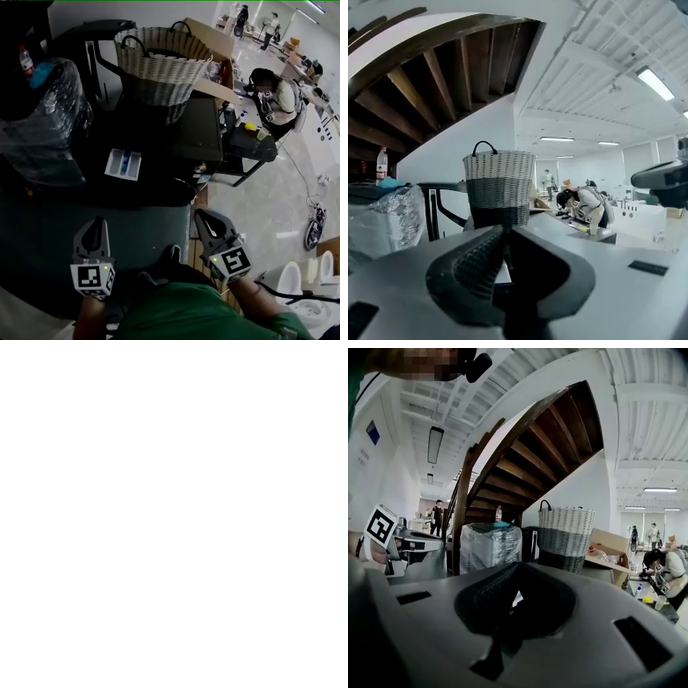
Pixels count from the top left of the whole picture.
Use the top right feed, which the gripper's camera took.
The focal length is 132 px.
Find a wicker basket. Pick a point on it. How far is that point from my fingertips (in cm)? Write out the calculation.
Where the fingertips would meet: at (513, 219), depth: about 11.0 cm
Wicker basket: at (498, 187), depth: about 64.3 cm
Ahead = object depth - fingertip depth = 64.3 - 11.0 = 53.3 cm
Right of the fingertips: about -3.3 cm
Down from the fingertips: about 8.7 cm
Total distance = sqrt(ahead^2 + right^2 + down^2) = sqrt(53.3^2 + (-3.3)^2 + 8.7^2) = 54.1 cm
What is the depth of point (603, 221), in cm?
149.9
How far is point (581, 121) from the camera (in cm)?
317.0
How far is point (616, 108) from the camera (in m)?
2.53
